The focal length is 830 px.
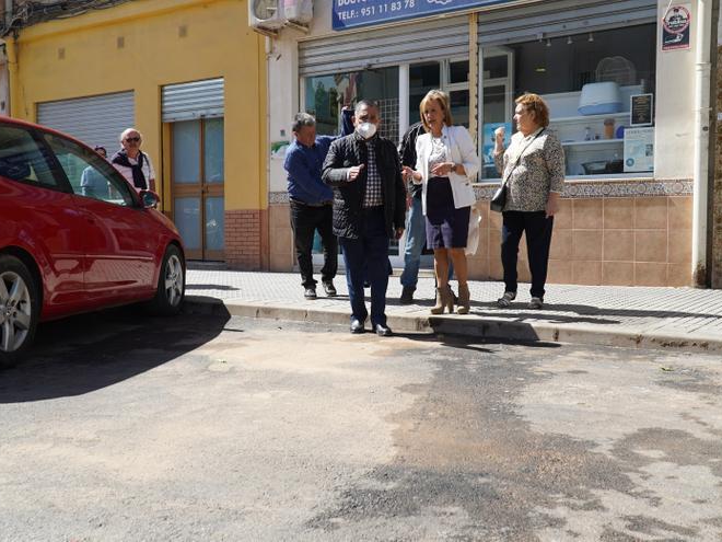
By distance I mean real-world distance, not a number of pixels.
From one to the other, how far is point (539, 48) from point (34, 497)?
345 inches

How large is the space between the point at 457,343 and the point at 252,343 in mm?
1593

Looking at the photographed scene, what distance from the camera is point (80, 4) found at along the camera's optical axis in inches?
568

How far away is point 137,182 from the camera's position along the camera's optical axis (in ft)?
31.0

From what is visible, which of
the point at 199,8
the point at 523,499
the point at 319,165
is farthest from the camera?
the point at 199,8

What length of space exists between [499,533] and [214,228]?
1145cm

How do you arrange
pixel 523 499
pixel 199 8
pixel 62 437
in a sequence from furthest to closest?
1. pixel 199 8
2. pixel 62 437
3. pixel 523 499

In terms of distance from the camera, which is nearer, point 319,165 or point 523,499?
point 523,499

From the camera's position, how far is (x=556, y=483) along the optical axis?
317 centimetres

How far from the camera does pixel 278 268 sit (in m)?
12.5

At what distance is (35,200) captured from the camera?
222 inches

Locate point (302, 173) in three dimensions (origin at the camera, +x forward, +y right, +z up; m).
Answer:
(8.33, -0.59, 0.98)

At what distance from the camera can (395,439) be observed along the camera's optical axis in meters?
3.75

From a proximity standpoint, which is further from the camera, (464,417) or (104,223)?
(104,223)

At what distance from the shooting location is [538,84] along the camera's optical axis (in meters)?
10.3

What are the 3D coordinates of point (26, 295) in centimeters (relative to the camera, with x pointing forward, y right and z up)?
(549, -221, -16)

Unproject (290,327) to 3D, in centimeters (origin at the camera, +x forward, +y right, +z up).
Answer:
(728, -62, -50)

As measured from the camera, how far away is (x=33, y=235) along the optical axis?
550 cm

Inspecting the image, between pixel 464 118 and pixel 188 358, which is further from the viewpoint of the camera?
pixel 464 118

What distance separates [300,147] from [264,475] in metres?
5.55

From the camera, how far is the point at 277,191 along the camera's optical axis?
491 inches

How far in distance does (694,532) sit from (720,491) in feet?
1.56

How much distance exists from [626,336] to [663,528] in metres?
3.60
